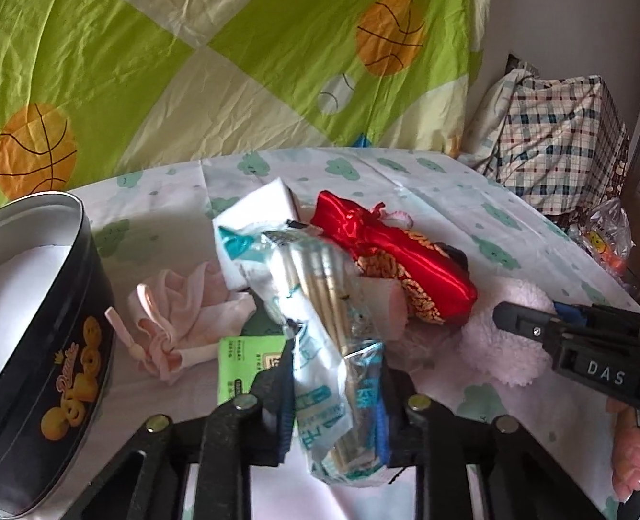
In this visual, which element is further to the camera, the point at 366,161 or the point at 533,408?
the point at 366,161

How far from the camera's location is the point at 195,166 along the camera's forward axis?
36.6 centimetres

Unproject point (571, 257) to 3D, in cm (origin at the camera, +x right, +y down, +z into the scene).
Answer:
(35.4, -0.9, 30.1)

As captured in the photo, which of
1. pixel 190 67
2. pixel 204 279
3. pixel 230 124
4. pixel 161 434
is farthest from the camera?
pixel 230 124

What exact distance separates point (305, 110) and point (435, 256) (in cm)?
36.8

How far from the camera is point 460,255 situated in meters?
0.209

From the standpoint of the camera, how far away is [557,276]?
258 millimetres

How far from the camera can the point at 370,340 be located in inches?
4.04

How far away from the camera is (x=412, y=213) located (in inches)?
12.56

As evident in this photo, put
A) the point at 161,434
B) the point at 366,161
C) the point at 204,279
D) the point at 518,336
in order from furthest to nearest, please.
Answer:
the point at 366,161, the point at 204,279, the point at 518,336, the point at 161,434

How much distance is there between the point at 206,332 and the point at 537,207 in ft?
2.486

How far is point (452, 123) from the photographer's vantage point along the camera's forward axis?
48.3cm

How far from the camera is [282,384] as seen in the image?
88 mm

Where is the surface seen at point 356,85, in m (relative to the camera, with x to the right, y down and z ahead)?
(0.055, -0.282, 0.408)

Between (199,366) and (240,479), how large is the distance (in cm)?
11.3

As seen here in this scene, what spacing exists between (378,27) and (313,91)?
0.514 ft

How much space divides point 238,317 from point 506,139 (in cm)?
69.4

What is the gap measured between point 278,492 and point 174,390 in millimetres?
78

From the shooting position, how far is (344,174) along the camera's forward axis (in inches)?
15.31

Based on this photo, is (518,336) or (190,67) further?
(190,67)

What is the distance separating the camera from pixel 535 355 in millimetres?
136

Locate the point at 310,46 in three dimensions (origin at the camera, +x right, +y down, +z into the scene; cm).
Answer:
(-1.8, -31.2, 34.5)
